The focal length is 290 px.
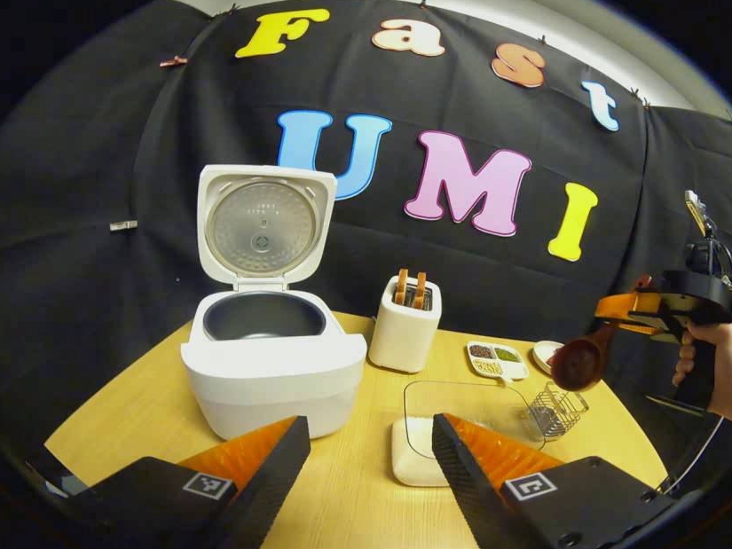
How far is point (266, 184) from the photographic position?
0.431 meters

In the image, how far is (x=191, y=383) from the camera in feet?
0.832

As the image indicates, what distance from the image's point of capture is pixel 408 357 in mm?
546

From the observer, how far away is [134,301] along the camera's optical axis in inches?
28.88

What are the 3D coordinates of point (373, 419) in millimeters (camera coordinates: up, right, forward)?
(-274, 13, 415)

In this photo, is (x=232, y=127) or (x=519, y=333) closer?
(x=232, y=127)

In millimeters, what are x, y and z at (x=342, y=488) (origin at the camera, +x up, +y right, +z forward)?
(-316, -31, 270)

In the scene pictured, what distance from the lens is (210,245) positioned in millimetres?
449

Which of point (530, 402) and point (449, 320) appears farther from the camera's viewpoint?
point (449, 320)

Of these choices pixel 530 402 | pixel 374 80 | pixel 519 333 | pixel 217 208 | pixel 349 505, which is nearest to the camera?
pixel 349 505

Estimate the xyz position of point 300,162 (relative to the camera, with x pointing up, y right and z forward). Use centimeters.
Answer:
(36.6, -18.6, 74.1)

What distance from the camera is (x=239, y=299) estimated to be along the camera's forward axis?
47.2cm

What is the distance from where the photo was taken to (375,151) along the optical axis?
2.365ft

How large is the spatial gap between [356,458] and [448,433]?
1.004 ft

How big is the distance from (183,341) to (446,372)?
0.605 m

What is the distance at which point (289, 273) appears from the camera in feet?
1.763

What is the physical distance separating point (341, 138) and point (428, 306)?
56.5 cm

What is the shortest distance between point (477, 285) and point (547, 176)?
0.457 meters

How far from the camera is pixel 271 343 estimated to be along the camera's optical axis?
0.299 metres

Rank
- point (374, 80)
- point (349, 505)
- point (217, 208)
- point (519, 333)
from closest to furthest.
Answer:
1. point (349, 505)
2. point (217, 208)
3. point (374, 80)
4. point (519, 333)

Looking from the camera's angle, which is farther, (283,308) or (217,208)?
(283,308)

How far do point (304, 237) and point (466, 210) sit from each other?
0.479m

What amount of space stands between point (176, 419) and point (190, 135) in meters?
0.891
